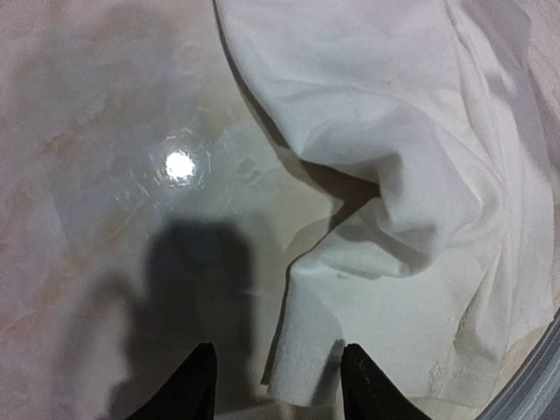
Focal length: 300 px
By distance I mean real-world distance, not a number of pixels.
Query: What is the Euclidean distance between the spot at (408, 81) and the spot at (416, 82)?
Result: roughly 0.5 cm
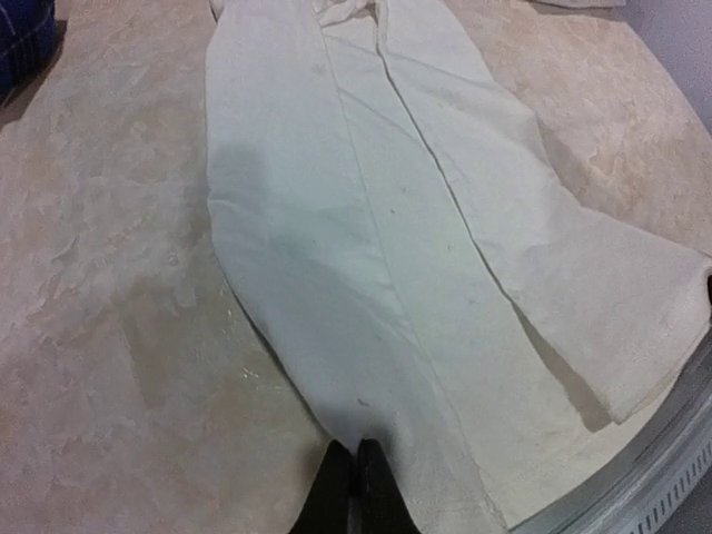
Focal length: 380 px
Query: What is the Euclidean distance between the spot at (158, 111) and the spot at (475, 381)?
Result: roughly 30.1 cm
